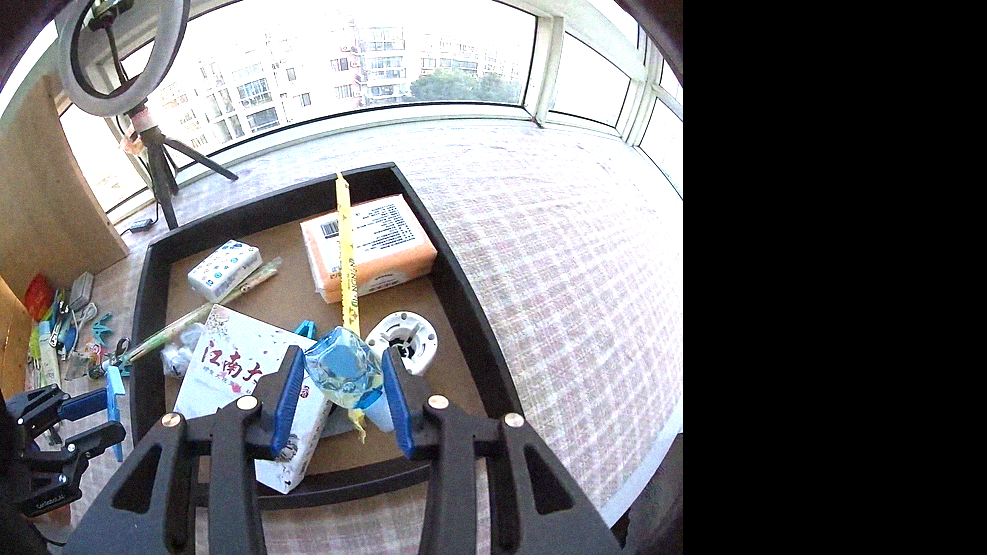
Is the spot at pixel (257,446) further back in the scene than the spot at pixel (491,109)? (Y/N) N.
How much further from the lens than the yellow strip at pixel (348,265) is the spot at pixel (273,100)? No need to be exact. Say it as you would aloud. Eighteen centimetres.
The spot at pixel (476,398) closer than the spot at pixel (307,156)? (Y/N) Y.
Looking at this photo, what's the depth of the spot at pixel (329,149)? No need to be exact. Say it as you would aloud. Forty-one centimetres.
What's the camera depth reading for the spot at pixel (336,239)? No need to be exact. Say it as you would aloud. Twenty-four centimetres.
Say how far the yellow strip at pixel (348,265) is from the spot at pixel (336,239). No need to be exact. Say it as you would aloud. Five centimetres.
